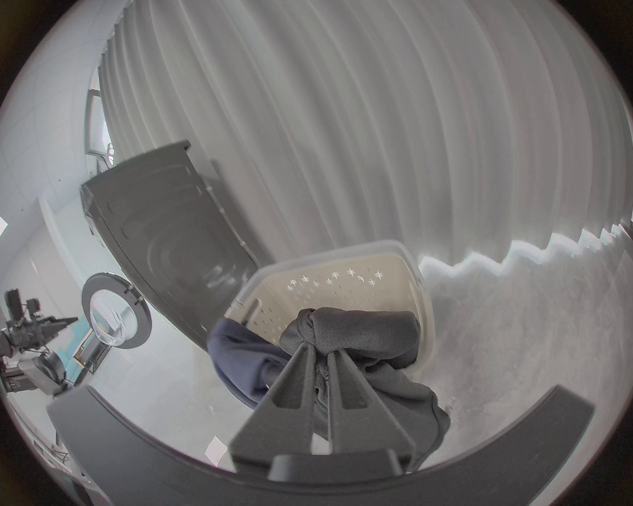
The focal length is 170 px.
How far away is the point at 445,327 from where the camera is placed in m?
0.434

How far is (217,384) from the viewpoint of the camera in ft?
1.817

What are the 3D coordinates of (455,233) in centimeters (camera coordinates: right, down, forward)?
(47.8, -6.7, 49.3)

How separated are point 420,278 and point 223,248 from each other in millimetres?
611

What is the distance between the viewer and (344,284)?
406 mm

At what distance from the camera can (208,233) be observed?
534 mm

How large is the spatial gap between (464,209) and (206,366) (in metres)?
1.258

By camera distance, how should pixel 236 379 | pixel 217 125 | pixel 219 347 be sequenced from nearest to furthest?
pixel 236 379
pixel 219 347
pixel 217 125

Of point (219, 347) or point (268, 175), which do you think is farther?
point (268, 175)

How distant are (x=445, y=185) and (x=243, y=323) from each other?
683 mm

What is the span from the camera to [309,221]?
2.366 feet

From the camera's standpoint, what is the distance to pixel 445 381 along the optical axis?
12.28 inches

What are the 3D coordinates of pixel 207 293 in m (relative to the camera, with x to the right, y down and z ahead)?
(-0.365, 0.134, 0.503)

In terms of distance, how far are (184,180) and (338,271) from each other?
1.899 feet

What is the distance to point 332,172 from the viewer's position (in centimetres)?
51.5

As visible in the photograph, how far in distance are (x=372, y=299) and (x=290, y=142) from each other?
1.983 ft

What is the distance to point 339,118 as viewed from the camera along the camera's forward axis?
449mm

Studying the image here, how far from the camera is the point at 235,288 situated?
1.980 ft

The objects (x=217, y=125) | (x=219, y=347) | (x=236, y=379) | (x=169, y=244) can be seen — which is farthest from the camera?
(x=217, y=125)

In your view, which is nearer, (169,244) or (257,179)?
(169,244)

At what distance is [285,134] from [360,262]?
21.37 inches

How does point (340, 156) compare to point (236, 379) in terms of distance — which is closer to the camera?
point (236, 379)

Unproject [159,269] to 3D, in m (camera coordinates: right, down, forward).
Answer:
(-0.451, 0.048, 0.379)
